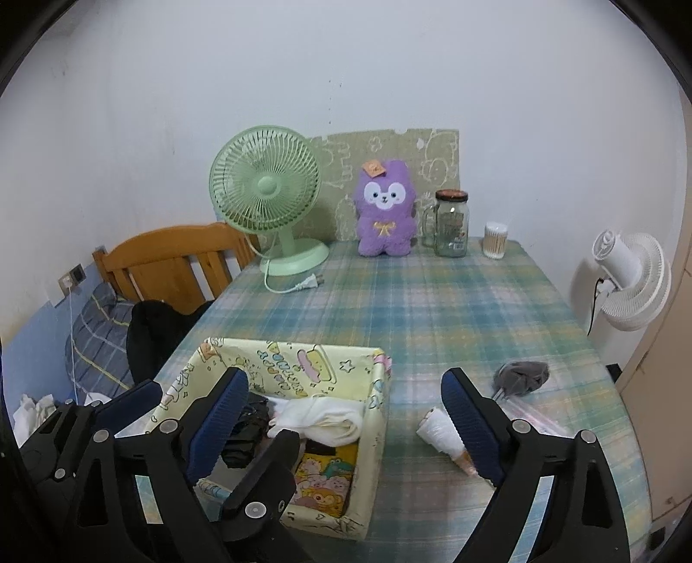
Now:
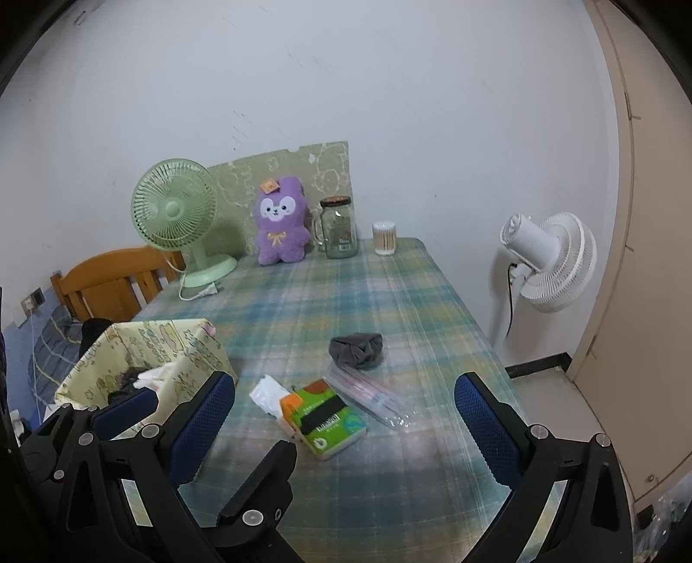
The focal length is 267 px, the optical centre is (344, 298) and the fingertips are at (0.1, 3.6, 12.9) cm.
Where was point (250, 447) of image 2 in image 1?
[424, 491]
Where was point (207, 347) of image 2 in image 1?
[386, 387]
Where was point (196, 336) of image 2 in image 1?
[378, 375]
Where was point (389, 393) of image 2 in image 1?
[551, 423]
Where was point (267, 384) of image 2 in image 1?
[438, 419]
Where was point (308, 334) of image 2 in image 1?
[453, 351]
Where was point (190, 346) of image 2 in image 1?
[376, 391]
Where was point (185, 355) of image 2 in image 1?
[376, 406]
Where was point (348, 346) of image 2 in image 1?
[524, 377]
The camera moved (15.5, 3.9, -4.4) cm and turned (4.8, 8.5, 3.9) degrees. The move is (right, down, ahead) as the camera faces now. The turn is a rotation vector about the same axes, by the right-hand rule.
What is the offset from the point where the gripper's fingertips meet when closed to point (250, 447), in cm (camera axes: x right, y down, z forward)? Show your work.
In image 1: (424, 491)
Lens distortion: too large to triangulate
Depth by eye ~ 23.1 cm
Right of the camera ~ -9.6 cm
Down from the camera ~ 15.2 cm
From the fingertips = (right, down, depth) - fingertips = (-9.6, 15.2, 23.1) - (0.1, 3.6, 12.9) = (-9.7, 11.6, 10.2) cm
Between the fingers? no
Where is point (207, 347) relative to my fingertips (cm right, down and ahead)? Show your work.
In image 1: (386, 387)
Lens distortion: too large to triangulate
Depth by eye ~ 25.6 cm
Right of the camera ~ -14.6 cm
Down from the camera ~ 5.3 cm
From the fingertips = (right, down, depth) - fingertips = (-14.6, 5.3, 25.6) - (0.1, 3.6, 12.9) = (-14.7, 1.7, 12.7) cm
Between the fingers? no
